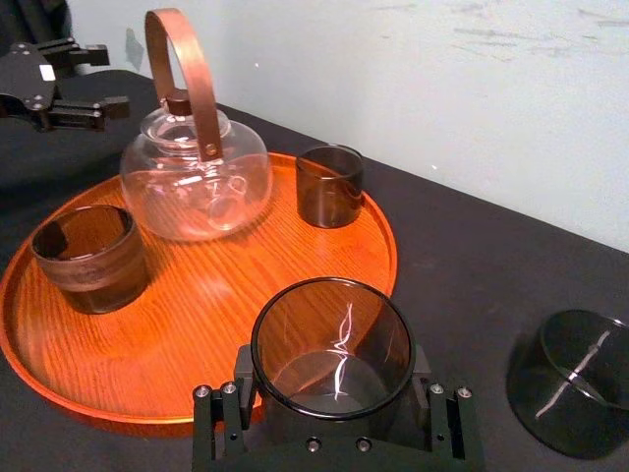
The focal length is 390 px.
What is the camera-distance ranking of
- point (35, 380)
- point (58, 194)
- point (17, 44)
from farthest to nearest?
point (58, 194) → point (17, 44) → point (35, 380)

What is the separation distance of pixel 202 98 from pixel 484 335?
27.3cm

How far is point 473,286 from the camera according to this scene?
327mm

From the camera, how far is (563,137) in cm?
35.9

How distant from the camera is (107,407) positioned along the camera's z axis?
9.45 inches

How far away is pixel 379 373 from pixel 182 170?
232 millimetres

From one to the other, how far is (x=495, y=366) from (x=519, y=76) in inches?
10.43

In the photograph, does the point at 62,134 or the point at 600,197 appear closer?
the point at 600,197

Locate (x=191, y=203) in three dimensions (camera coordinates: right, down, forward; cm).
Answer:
(-10.6, -3.3, 32.7)

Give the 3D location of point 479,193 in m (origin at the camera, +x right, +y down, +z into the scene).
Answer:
(0.185, -0.056, 0.440)

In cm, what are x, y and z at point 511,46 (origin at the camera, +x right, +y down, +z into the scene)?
(17.8, -17.8, 35.0)

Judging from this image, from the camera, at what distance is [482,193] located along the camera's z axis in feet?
1.439

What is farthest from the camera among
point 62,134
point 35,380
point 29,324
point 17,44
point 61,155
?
point 62,134

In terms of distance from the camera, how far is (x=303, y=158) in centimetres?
37.9

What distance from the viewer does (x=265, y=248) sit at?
0.359 meters

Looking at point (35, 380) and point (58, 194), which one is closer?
point (35, 380)

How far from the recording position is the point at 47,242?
0.289m

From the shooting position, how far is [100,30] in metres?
0.784

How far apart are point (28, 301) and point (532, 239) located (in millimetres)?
448

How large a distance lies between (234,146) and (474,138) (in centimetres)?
25.3

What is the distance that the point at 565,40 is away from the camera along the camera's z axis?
0.323 m

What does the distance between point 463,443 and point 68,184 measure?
0.485 meters

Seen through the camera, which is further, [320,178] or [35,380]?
[320,178]
